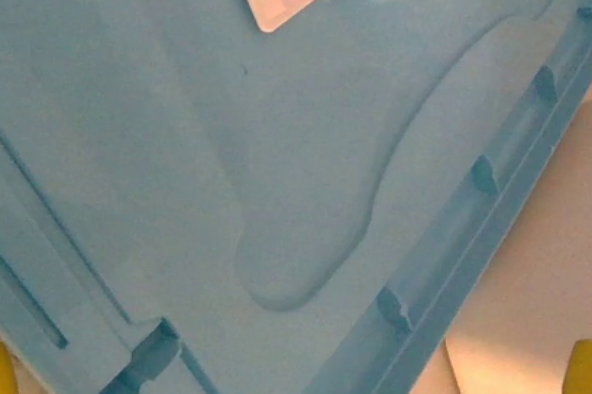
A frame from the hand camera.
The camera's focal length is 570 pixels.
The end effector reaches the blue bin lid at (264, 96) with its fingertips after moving 0.2 inches left, 0.9 inches up and 2.7 inches forward.
